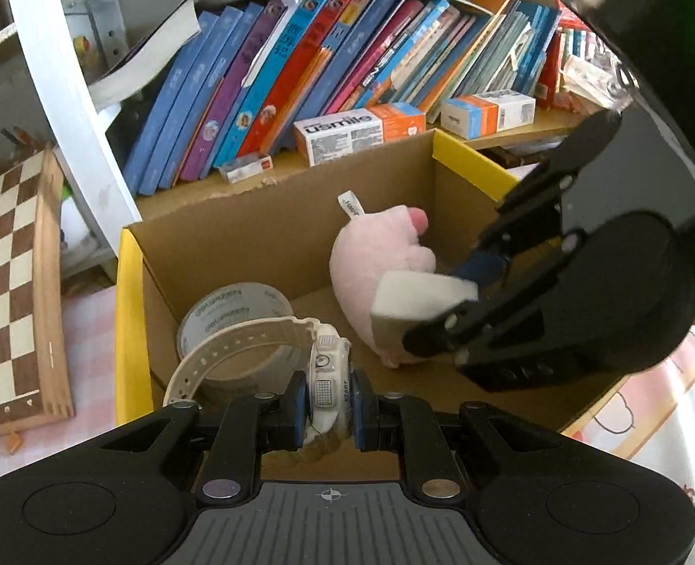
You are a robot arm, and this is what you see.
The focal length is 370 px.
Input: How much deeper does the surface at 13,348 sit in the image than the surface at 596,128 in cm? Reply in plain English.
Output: Depth difference is 7.8 cm.
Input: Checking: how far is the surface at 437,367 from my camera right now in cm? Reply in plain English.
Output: Maybe 24.9 cm.
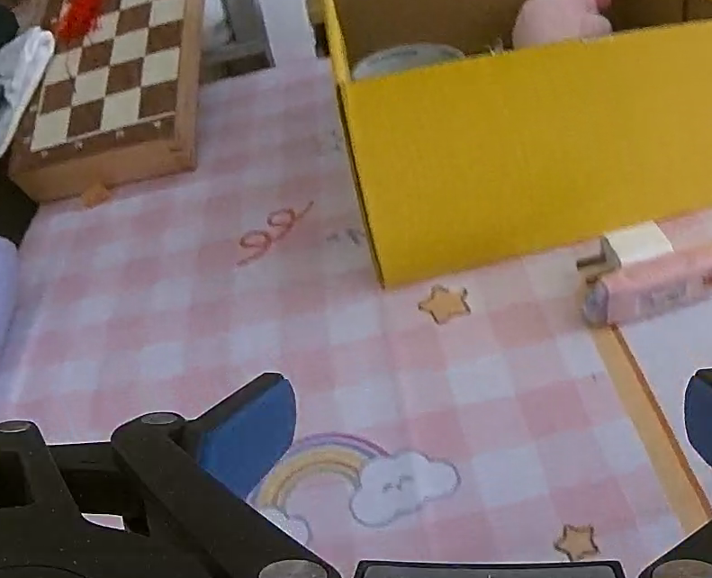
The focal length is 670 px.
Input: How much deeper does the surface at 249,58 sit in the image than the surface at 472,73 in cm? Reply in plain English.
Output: Depth difference is 38.3 cm.
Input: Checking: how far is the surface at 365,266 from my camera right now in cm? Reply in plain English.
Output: Maybe 36.7 cm.
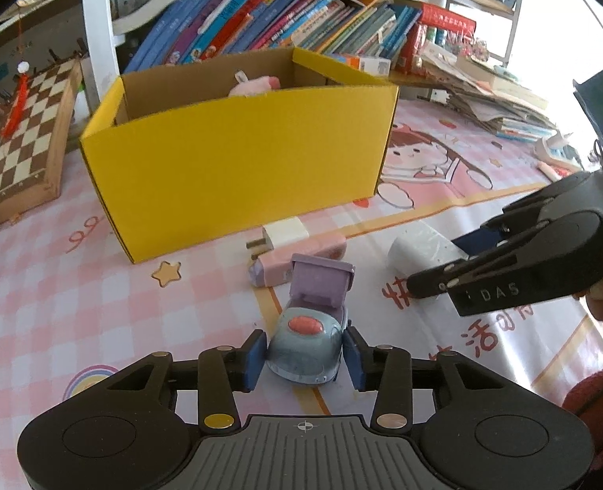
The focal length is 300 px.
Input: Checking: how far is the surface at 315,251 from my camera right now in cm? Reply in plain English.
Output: Maybe 20.8 cm.
